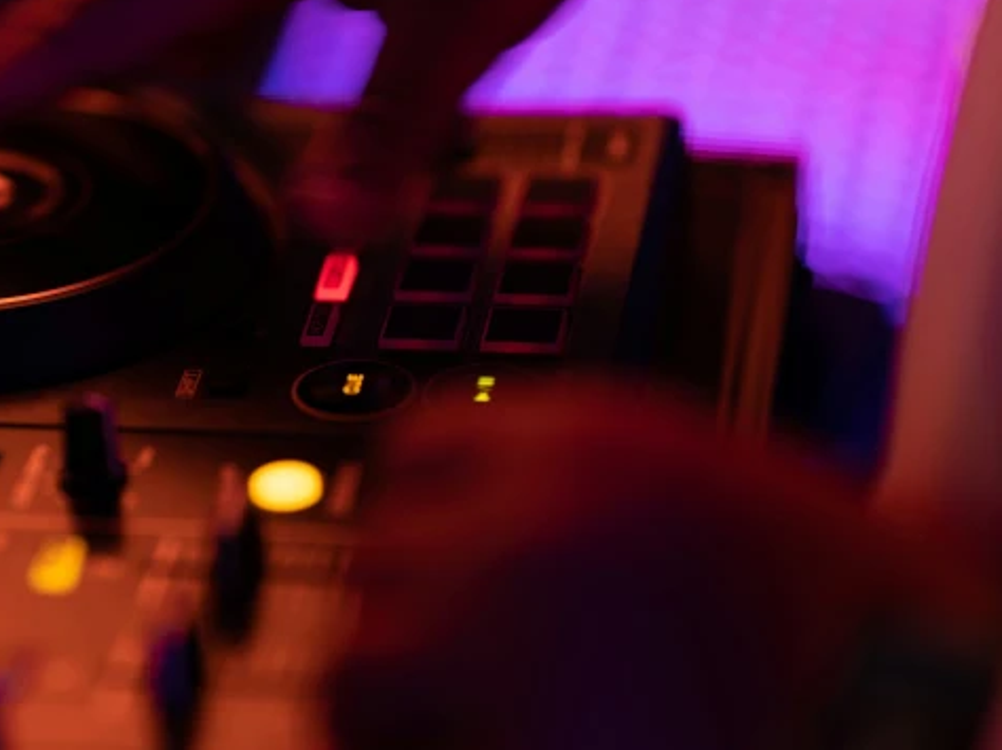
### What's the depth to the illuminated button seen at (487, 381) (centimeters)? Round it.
roughly 72 cm

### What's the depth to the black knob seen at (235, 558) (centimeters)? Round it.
roughly 65 cm

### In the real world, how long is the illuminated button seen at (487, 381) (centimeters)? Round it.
roughly 3 cm

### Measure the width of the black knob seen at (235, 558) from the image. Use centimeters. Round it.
roughly 1 cm

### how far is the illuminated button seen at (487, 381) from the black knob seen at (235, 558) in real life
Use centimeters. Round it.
roughly 10 cm

